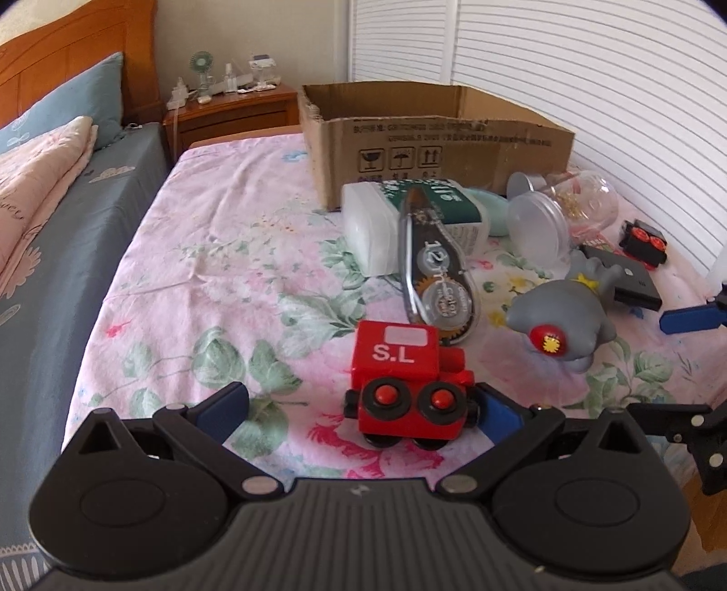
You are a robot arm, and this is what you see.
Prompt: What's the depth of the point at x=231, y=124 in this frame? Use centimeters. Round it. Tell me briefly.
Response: The depth is 96cm.

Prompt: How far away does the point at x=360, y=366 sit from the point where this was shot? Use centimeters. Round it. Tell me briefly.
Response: It's about 13cm away.

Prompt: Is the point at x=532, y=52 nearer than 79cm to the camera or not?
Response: Yep

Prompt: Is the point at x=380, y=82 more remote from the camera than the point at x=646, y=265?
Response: Yep

